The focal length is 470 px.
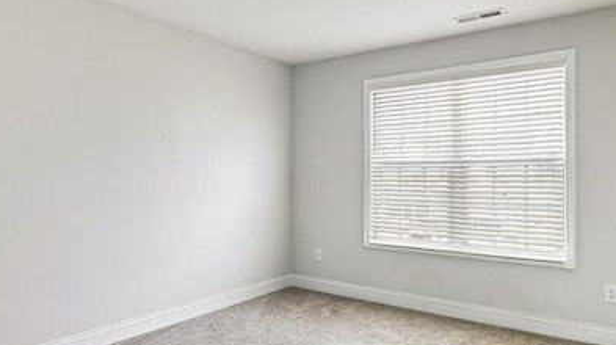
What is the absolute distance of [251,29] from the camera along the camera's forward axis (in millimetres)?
3816

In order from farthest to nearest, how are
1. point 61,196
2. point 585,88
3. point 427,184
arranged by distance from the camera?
point 427,184
point 585,88
point 61,196

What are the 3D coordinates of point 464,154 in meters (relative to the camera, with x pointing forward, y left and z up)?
(4.14, -1.30, 0.15)

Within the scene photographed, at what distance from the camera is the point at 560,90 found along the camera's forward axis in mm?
3724

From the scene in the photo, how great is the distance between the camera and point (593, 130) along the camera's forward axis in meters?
3.57

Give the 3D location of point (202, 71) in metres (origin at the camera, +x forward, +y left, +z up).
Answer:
(3.97, 0.90, 0.86)

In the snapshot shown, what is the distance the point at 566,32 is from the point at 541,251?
5.34 ft

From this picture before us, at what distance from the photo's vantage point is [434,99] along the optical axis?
169 inches

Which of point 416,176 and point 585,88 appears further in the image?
point 416,176

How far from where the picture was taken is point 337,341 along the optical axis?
11.2ft

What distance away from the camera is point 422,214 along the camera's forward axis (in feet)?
14.3

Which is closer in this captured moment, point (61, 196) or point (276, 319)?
point (61, 196)

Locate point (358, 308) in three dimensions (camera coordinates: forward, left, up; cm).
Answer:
(427, -43, -120)

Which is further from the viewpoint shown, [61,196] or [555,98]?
[555,98]

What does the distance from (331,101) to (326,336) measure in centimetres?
231

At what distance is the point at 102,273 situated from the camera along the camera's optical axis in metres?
3.12

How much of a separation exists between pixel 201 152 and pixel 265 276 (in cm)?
149

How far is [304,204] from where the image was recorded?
196 inches

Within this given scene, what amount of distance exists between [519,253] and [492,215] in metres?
0.34

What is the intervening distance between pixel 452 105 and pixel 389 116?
574mm

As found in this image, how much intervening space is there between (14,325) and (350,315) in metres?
2.51

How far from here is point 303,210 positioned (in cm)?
498

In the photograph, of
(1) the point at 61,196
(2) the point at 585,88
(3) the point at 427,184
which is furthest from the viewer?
(3) the point at 427,184
